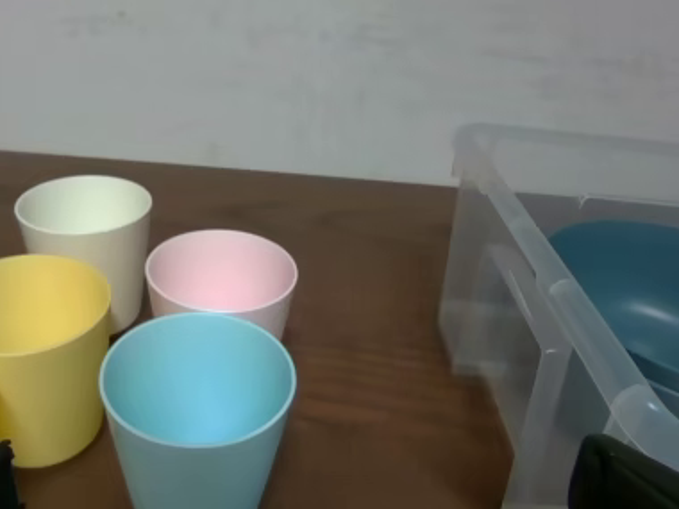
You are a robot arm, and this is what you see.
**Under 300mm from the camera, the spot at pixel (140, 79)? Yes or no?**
no

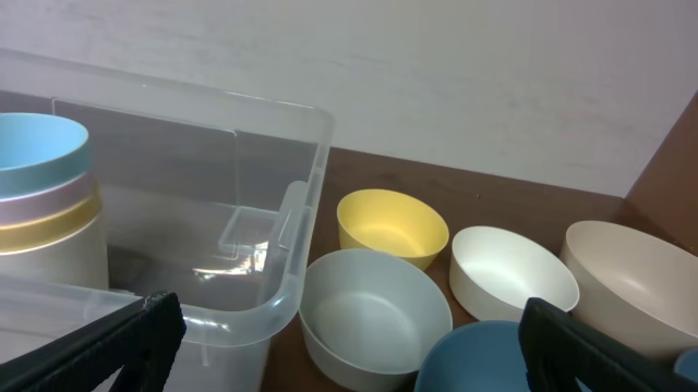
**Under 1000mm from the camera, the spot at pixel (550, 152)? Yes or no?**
yes

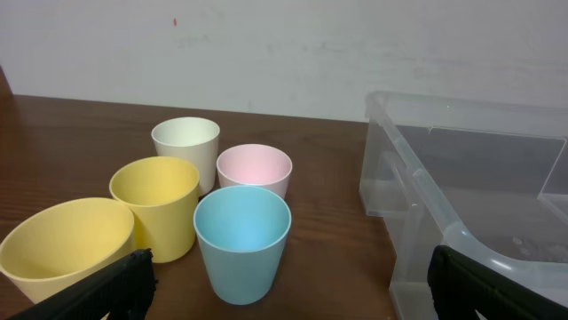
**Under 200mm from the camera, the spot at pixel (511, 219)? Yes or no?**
no

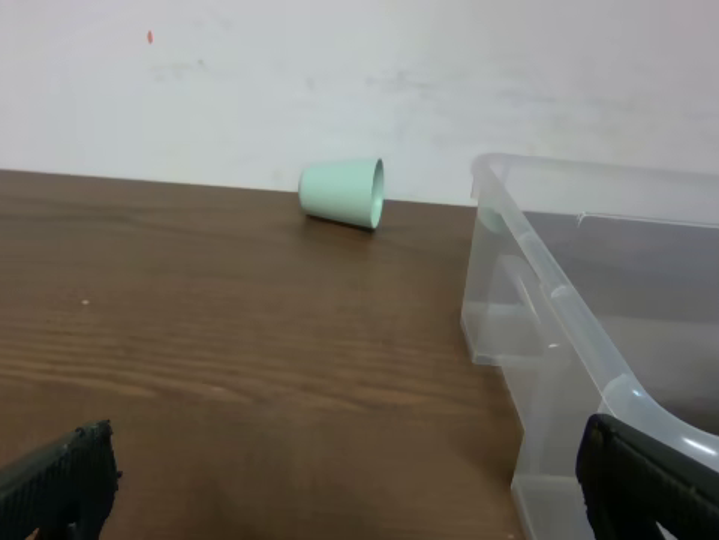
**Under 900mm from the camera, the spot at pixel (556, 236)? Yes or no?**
yes

